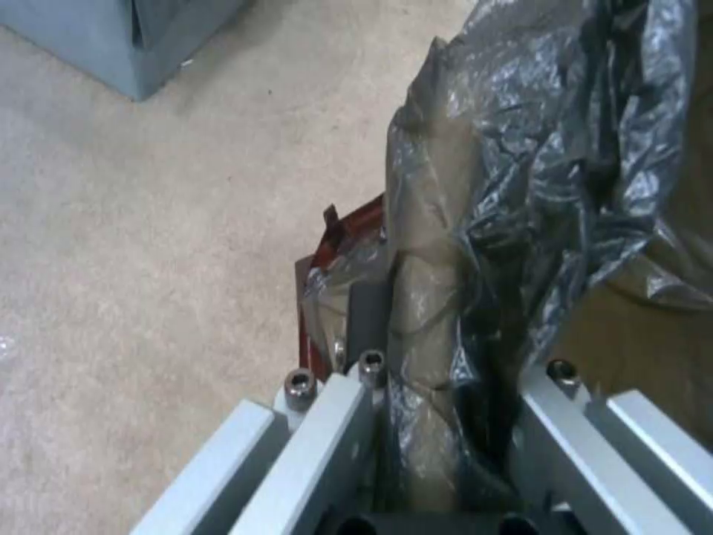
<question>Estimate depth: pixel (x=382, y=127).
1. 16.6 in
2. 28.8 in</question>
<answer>2. 28.8 in</answer>
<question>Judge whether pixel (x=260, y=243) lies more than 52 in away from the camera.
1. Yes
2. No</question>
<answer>2. No</answer>
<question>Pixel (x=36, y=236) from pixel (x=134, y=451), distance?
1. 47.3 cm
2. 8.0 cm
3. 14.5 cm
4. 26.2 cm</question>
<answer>4. 26.2 cm</answer>
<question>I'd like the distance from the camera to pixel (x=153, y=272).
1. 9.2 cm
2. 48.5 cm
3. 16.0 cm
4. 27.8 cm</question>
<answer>2. 48.5 cm</answer>
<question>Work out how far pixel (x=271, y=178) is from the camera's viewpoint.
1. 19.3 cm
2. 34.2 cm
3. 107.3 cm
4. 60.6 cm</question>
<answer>4. 60.6 cm</answer>
